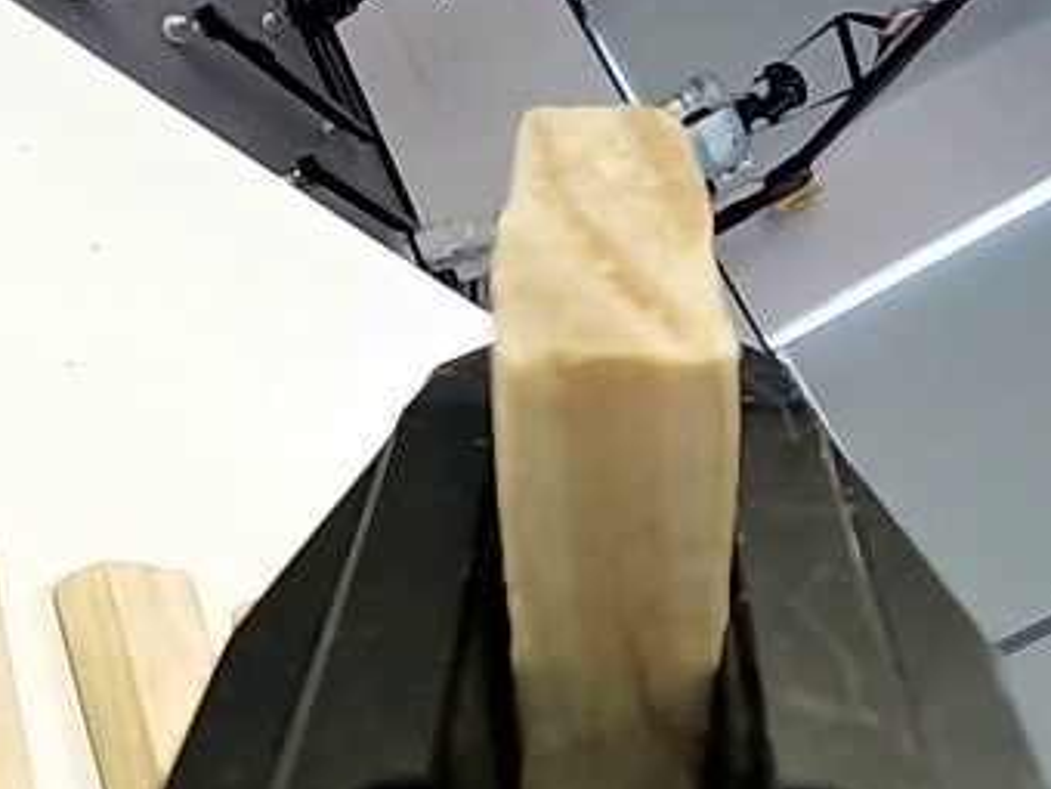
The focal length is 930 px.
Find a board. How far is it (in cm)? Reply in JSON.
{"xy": [613, 335], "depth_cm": 5.6}
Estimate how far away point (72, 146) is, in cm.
40.8
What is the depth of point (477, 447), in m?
0.073
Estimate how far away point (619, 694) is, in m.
0.061
